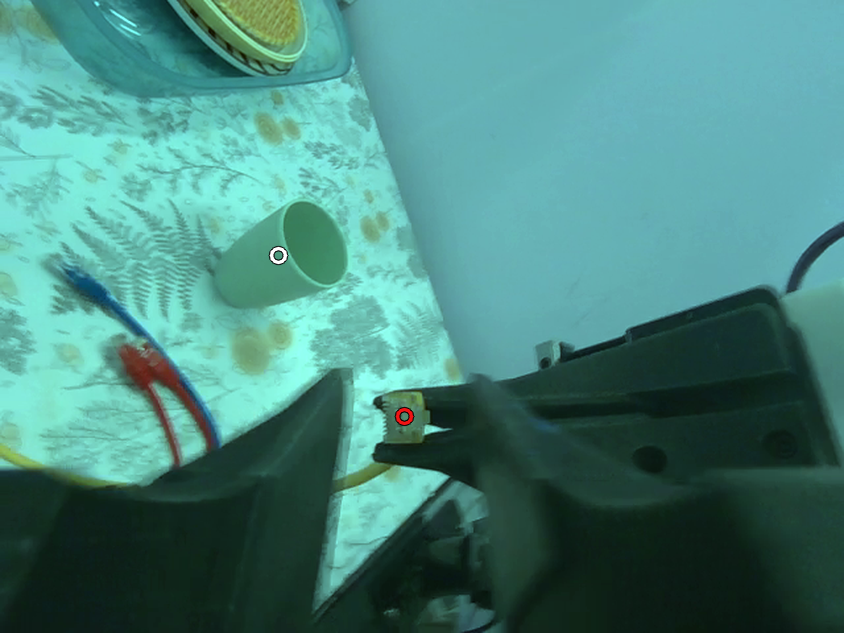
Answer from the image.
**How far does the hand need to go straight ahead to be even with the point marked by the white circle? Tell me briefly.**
21.1 centimetres along the approach axis.

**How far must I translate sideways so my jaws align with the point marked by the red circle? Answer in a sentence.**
I'd say 0.1 centimetres to the left.

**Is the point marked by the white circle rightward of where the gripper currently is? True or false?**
false

